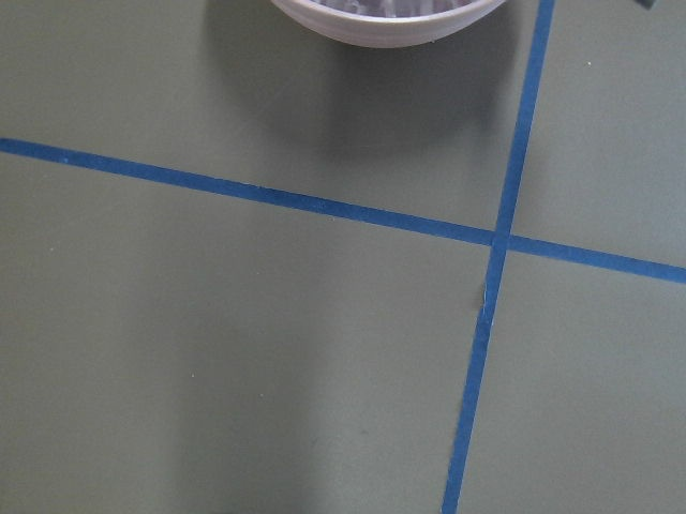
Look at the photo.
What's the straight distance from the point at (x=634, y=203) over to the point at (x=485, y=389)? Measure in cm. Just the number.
15.4

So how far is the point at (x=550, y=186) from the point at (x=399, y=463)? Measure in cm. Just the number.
20.4

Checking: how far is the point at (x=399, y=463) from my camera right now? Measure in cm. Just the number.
31.9

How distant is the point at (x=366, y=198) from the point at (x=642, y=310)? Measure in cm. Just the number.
19.3

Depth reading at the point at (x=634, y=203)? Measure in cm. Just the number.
32.1

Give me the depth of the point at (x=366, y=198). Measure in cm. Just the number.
32.2

